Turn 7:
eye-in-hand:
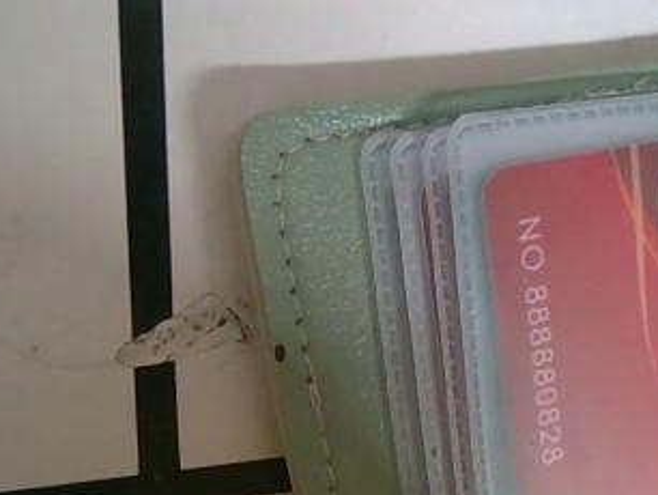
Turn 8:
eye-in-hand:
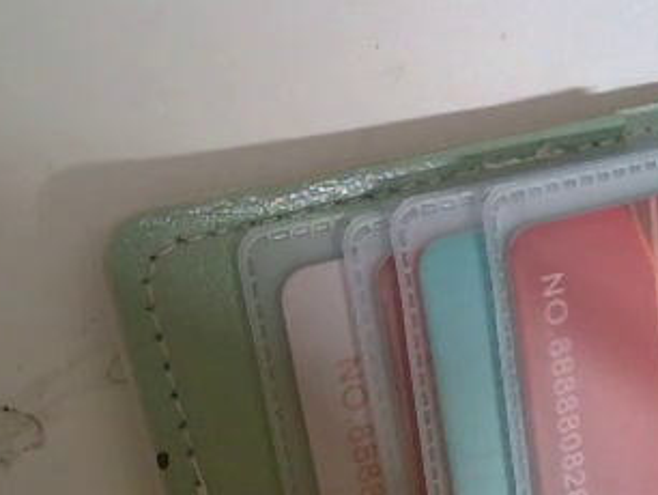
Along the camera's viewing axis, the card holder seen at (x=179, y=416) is 3.4 inches out.
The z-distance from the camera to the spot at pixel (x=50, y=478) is 3.3 inches.
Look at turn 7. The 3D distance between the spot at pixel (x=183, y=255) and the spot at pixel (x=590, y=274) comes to 1.7 inches.
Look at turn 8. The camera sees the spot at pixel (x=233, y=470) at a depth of 3.4 inches.
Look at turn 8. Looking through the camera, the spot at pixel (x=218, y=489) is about 3.4 inches away.
